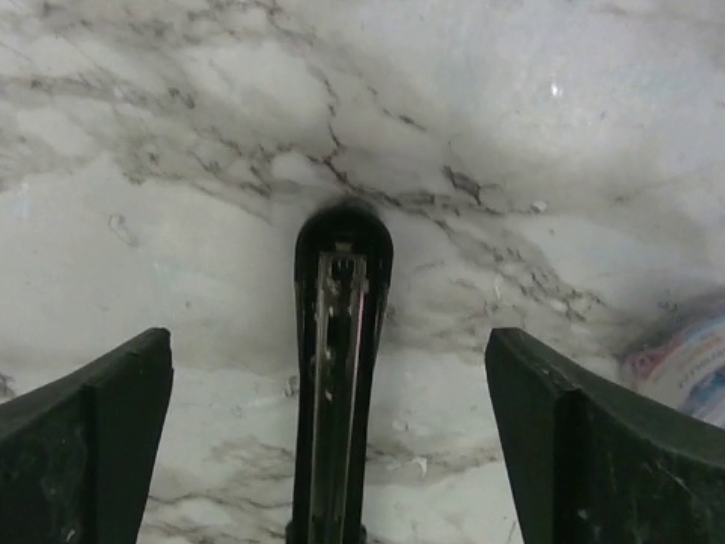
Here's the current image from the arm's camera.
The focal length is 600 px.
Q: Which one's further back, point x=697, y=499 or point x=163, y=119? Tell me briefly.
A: Farther: point x=163, y=119
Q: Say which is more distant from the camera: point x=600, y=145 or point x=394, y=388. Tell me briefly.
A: I'd go with point x=394, y=388.
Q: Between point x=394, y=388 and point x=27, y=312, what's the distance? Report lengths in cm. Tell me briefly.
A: The distance is about 13.1 cm.
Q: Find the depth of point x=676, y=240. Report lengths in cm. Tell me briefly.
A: It's about 18.9 cm away.
